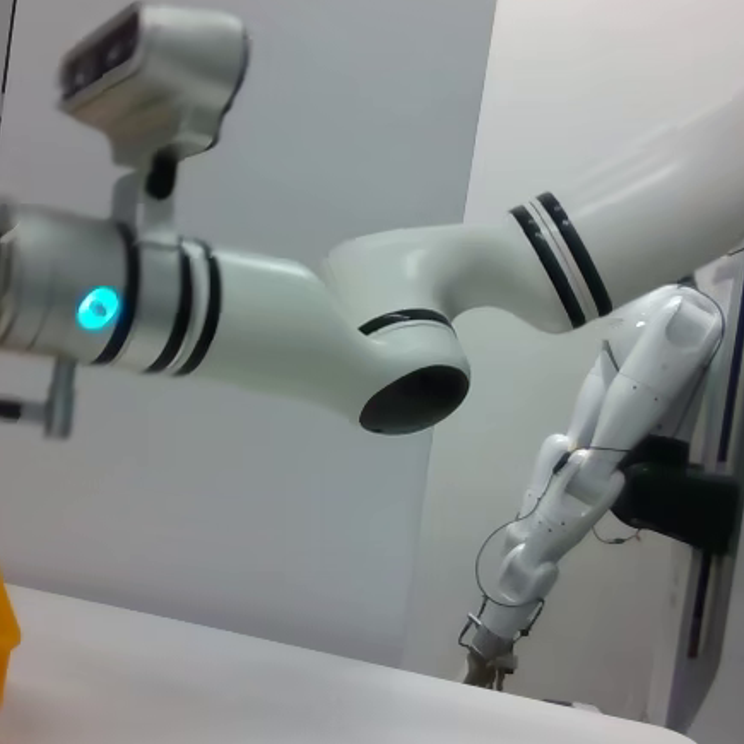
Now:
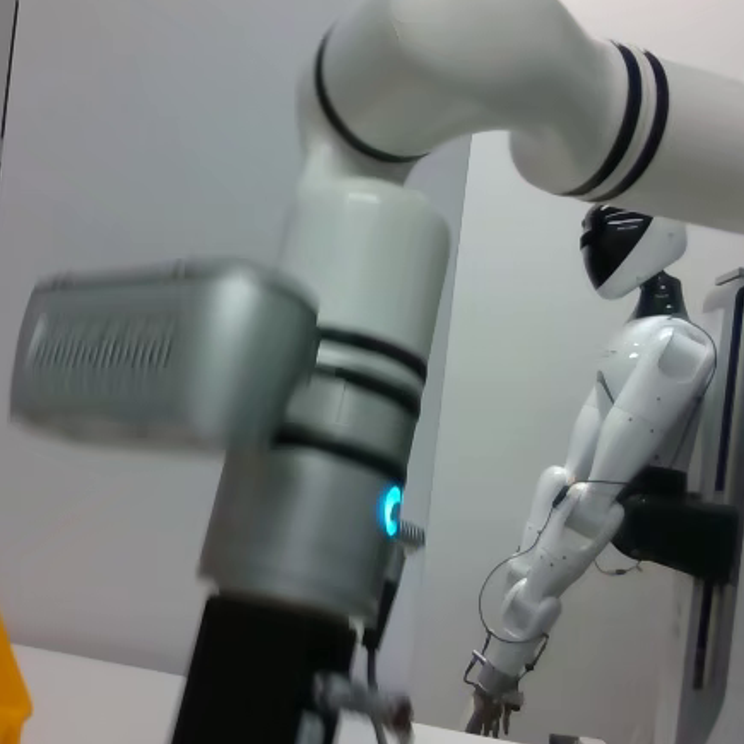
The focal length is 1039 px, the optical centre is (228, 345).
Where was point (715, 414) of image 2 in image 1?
[720, 385]
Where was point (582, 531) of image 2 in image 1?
[582, 497]
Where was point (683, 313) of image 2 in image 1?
[692, 283]
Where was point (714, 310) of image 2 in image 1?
[724, 280]
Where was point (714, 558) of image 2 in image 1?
[713, 528]
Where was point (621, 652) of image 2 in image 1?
[617, 621]
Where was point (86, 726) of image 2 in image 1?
[76, 662]
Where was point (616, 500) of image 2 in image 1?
[617, 467]
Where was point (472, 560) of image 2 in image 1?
[471, 525]
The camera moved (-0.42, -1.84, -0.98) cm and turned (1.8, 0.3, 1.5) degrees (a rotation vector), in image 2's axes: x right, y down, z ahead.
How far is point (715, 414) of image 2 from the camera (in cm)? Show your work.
Match in image 1: (720, 385)
Lens distortion: small
Without the rotation = (720, 385) rotated by (-1.8, -0.3, -1.5) degrees = (715, 405)
Parallax in y = 405 - 414 = -9 px, too small to triangulate
Depth by eye ≈ 192.7 cm
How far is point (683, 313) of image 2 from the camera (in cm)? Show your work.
Match in image 1: (692, 283)
Lens distortion: small
Without the rotation = (692, 283) rotated by (-1.8, -0.3, -1.5) degrees = (683, 304)
Parallax in y = 304 - 313 = -9 px, too small to triangulate
Depth by eye ≈ 197.0 cm
